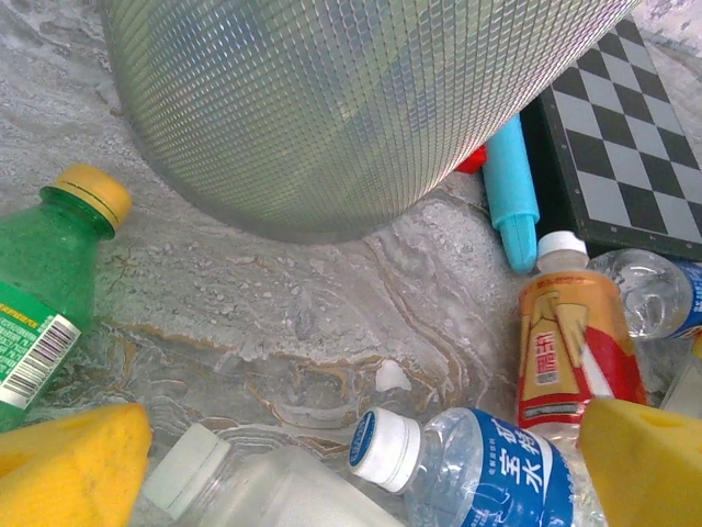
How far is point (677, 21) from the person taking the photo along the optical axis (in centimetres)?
57.8

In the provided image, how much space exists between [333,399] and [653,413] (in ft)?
0.535

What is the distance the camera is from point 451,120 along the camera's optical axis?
16.0cm

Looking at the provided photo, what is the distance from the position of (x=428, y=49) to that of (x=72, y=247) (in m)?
0.151

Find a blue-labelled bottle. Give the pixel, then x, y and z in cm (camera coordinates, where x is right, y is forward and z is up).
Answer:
(484, 461), at (5.2, 17.3, -8.0)

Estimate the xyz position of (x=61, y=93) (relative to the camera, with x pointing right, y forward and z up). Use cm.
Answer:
(-16.3, 23.6, 9.4)

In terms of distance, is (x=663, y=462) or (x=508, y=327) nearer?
(x=663, y=462)

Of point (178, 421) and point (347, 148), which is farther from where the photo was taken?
point (178, 421)

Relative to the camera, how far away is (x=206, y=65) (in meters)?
0.142

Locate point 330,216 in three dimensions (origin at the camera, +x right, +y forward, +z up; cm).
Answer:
(-1.3, 22.2, 2.4)

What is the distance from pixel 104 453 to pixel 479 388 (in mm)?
218

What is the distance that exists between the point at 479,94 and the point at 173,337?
17.2 centimetres

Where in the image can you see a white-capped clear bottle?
(219,484)

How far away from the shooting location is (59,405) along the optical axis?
7.09 inches

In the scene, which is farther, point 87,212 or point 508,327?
point 508,327

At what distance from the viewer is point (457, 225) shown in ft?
0.994

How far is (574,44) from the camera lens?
0.143m

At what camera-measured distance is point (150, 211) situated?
8.98 inches

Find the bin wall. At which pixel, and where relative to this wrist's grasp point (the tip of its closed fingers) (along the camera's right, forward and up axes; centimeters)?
(329, 100), offset (-1.0, 4.9, 8.9)

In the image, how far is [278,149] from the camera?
17.0 centimetres
